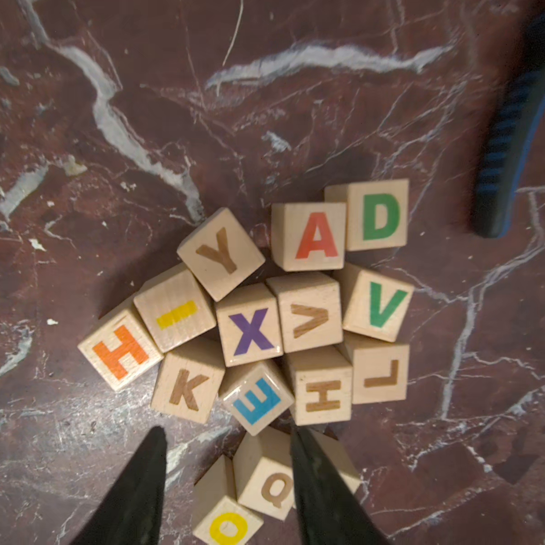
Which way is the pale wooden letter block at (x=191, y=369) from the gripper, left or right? left
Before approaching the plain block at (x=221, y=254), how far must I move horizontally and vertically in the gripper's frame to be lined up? In the gripper's frame, pointing the fingers straight at the plain block at (x=221, y=254) calls for a shift of 4 mm left and 30 mm up.
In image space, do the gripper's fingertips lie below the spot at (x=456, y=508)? No.
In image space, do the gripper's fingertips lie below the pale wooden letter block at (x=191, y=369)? Yes.
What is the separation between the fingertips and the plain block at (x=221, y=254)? Estimated at 73 mm.
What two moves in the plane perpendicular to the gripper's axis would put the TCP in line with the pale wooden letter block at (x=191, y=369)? It's 19 mm left and 21 mm down in the gripper's frame.
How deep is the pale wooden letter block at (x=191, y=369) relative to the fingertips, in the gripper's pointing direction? The pale wooden letter block at (x=191, y=369): 51 mm.
